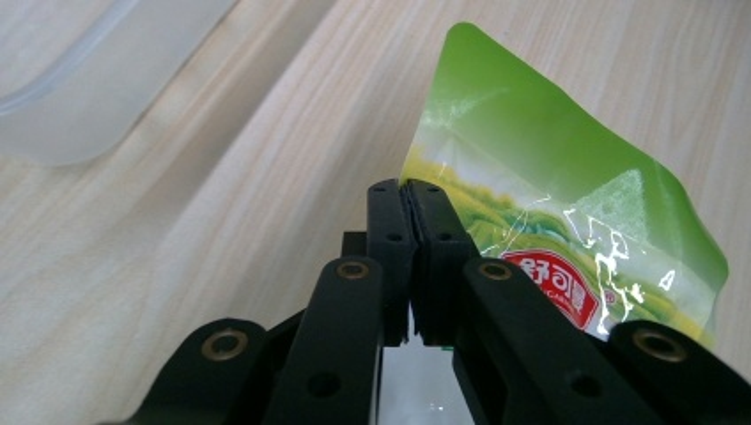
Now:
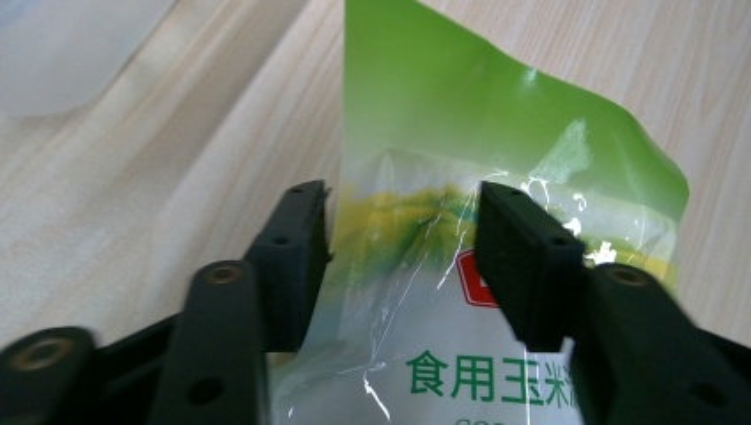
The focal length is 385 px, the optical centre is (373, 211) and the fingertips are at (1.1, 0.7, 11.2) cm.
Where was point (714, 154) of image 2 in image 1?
[689, 179]
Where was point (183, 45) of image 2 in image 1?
[185, 103]
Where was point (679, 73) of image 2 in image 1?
[644, 103]
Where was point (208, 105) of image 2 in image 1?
[204, 151]
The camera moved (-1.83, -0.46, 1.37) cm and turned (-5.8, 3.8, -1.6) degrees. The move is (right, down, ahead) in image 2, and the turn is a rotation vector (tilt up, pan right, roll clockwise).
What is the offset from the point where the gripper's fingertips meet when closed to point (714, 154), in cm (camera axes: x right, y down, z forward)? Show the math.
In image 1: (689, 179)
Lens distortion: small
Corrected for the turn = (689, 179) rotated by (5.8, -3.8, 1.6) degrees = (653, 150)
Parallax in x = 653 - 714 = -61 px
Pixels from centre = 653 - 373 = 280 px
Depth = (focal length * move right - pixels from centre * move ahead) / parallax = (385 * (-1.83) - 280 * 1.37) / (-61) = (-704.55 - 383.6) / (-61) = -1088.15 / (-61) = 17.8 cm
Right of the camera: about 16.0 cm
Down from the camera: about -2.7 cm
Offset = (right, down, depth) - fingertips = (16.0, -2.7, 17.8) - (1.1, 0.7, 11.2) = (14.9, -3.4, 6.6) cm
If I closed now, would that point be between the fingertips? no
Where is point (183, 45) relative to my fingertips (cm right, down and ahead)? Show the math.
In image 1: (185, 103)
Lens distortion: small
Corrected for the turn = (185, 103) rotated by (5.8, -3.8, 1.6) degrees = (149, 49)
Parallax in x = 149 - 183 = -34 px
Pixels from centre = 149 - 373 = -224 px
Depth = (focal length * move right - pixels from centre * move ahead) / parallax = (385 * (-1.83) - (-224) * 1.37) / (-34) = (-704.55 - (-306.88)) / (-34) = -397.67 / (-34) = 11.7 cm
Right of the camera = (x - centre x) * depth / focal length = (183 - 373) * 11.7 / 385 = -5.8 cm
Down from the camera = (y - centre y) * depth / focal length = (45 - 211) * 11.7 / 385 = -5.0 cm
Offset = (right, down, depth) - fingertips = (-5.8, -5.0, 11.7) - (1.1, 0.7, 11.2) = (-6.9, -5.7, 0.5) cm
If I closed now, would that point be between the fingertips? no
